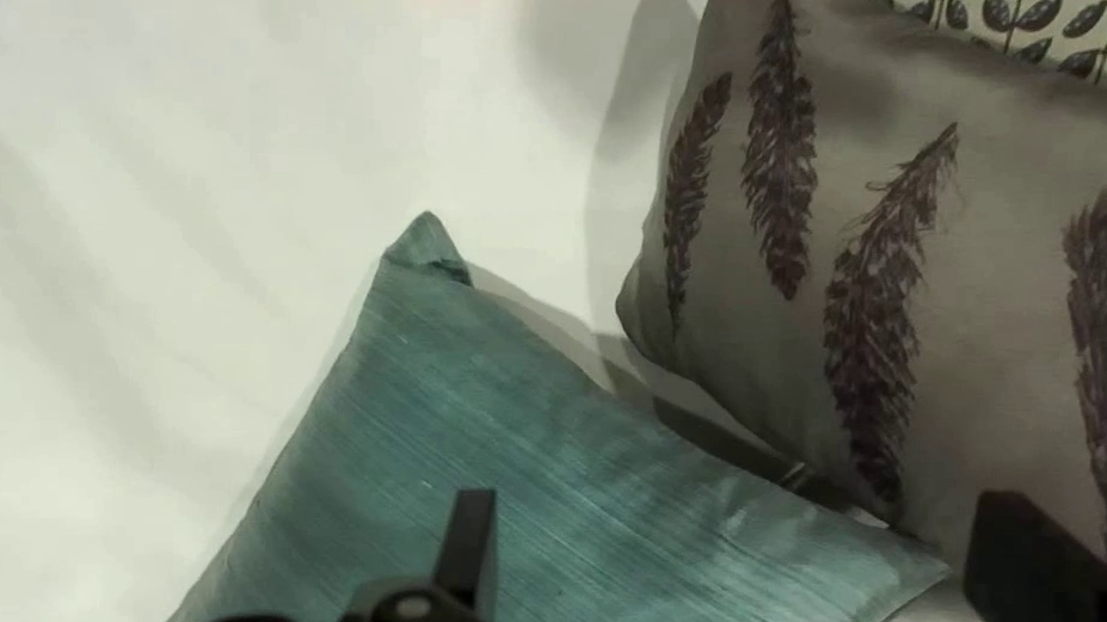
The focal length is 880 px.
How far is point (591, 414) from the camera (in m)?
0.496
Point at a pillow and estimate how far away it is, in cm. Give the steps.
Position in the image: (977, 270)
Endpoints: (940, 549), (1080, 81)
Size in the image = √((1080 - 940)² + (549 - 81)²) = 488 px
True size ≈ 22.0 cm
Depth = focal length · true size / size in the image = 880 · 22.0 / 488 = 39.7 cm
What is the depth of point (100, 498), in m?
0.592
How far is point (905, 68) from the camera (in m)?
0.404
